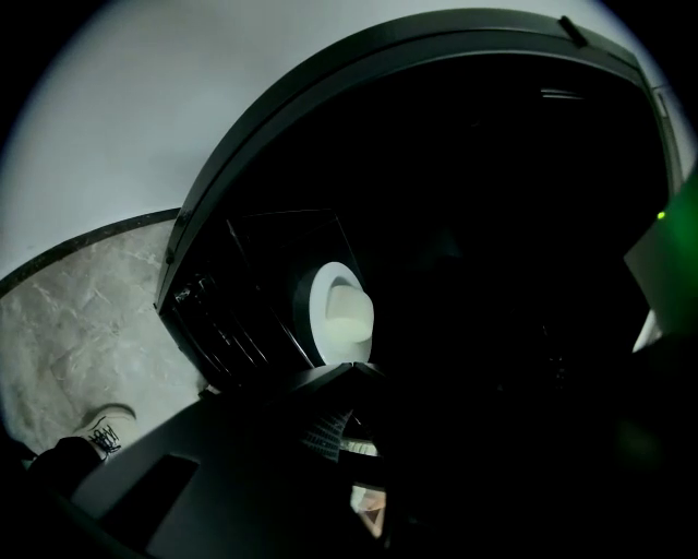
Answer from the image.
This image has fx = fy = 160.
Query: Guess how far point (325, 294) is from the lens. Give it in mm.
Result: 181
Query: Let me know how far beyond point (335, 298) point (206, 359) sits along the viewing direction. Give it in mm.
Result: 227
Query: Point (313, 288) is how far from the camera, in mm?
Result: 168
